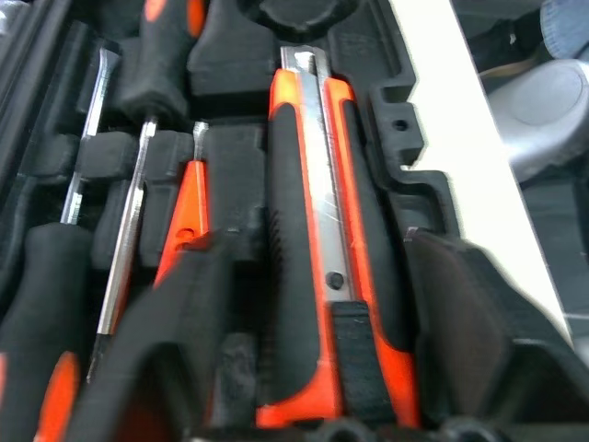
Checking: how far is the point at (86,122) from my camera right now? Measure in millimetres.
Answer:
About 142 millimetres from the camera.
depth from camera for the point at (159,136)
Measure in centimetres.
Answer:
12.8 centimetres or so.
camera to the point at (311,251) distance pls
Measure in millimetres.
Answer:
About 105 millimetres from the camera.
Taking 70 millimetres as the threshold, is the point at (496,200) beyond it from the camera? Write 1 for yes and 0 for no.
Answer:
1
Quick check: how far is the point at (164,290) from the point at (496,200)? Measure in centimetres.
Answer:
Estimated: 11.2 centimetres.
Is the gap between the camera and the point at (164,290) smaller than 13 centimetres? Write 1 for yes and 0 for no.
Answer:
1
